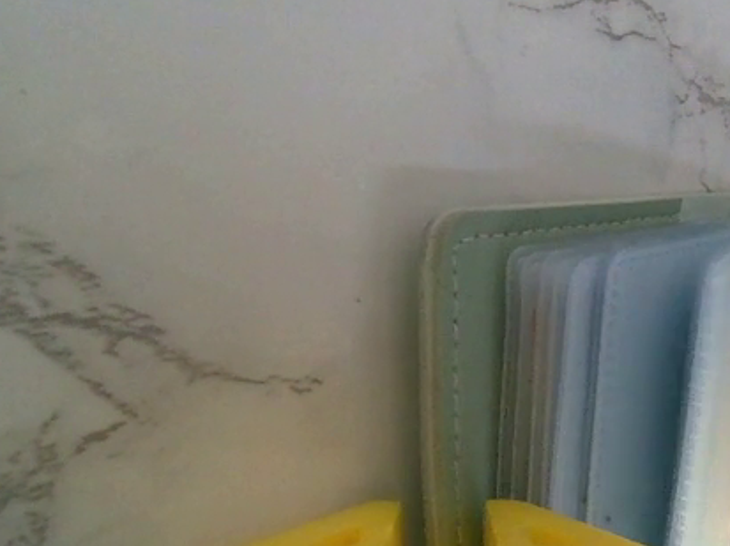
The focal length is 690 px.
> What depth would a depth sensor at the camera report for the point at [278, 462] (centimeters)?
Approx. 8.0 centimetres.
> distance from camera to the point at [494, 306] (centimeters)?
Approx. 8.8 centimetres.
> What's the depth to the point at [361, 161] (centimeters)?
Approx. 8.1 centimetres.
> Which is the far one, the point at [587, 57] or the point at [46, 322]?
The point at [587, 57].
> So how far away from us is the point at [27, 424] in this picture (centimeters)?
Approx. 6.5 centimetres.
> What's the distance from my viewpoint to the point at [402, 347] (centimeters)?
Approx. 8.8 centimetres.
